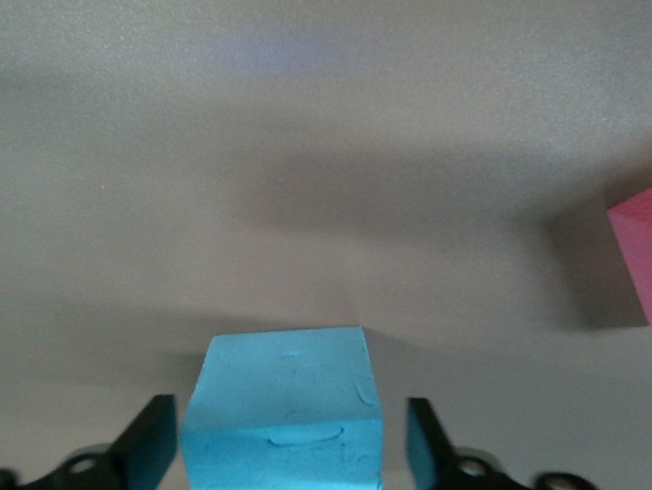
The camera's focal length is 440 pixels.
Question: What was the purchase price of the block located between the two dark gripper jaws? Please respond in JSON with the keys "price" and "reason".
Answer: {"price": null, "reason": "The price cannot be determined from the photo."}

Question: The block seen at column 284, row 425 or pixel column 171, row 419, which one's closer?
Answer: the block seen at column 284, row 425

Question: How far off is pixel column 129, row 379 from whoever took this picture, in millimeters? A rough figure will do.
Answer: 183 millimeters

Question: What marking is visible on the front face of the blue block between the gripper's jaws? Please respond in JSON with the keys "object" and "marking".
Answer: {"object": "blue block", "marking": "a curved, crease-like line"}

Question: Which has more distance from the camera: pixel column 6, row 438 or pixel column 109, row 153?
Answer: pixel column 6, row 438

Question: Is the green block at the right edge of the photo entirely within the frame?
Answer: No; it is cut off, and it is pink, not green.

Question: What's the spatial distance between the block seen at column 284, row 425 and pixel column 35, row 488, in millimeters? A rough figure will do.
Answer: 64 millimeters

